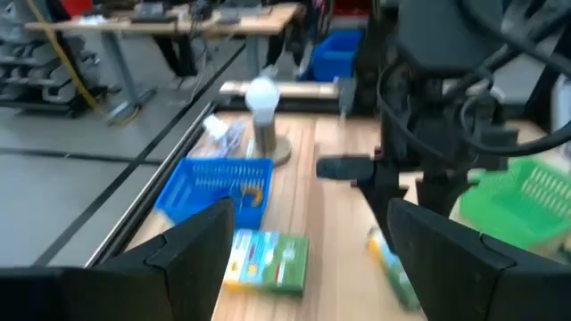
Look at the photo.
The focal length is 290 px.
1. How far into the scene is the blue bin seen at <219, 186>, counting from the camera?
0.49 m
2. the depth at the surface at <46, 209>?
1.63 m
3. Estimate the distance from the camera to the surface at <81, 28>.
1.85 m
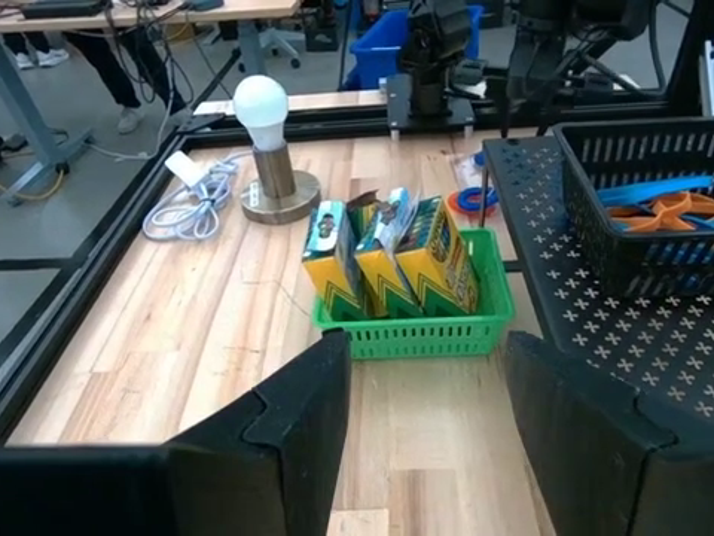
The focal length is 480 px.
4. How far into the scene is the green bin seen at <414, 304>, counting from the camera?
0.38 m
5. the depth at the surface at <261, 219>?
0.57 m
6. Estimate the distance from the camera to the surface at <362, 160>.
0.67 m
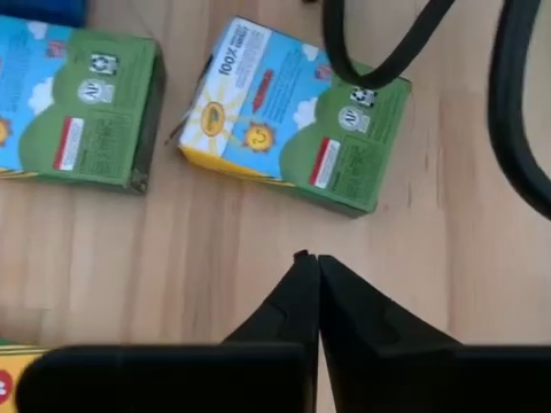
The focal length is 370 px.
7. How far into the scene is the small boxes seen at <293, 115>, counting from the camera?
0.18 m
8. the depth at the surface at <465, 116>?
0.22 m
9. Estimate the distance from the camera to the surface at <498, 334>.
0.20 m
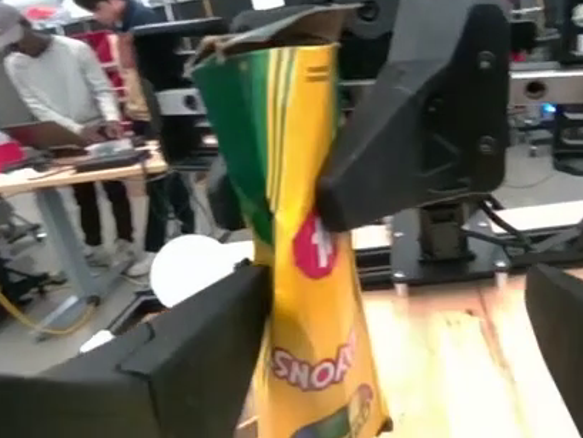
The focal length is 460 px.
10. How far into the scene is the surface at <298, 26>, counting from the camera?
0.13 m
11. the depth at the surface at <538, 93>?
0.13 m
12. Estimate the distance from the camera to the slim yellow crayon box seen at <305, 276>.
0.09 m
